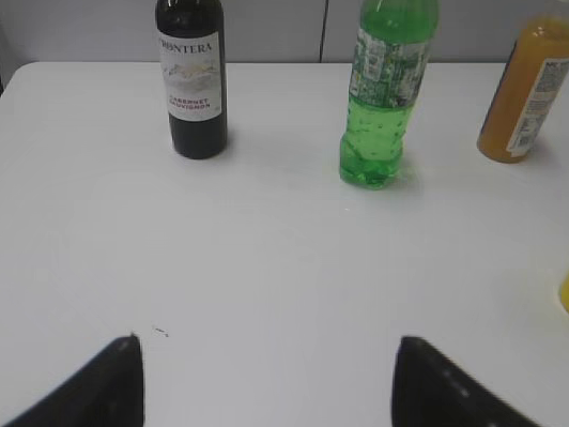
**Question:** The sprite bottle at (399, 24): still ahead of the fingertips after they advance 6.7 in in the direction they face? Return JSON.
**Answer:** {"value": true}

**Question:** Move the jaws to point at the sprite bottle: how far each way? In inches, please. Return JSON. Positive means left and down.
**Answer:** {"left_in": -4.1, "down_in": -3.3}

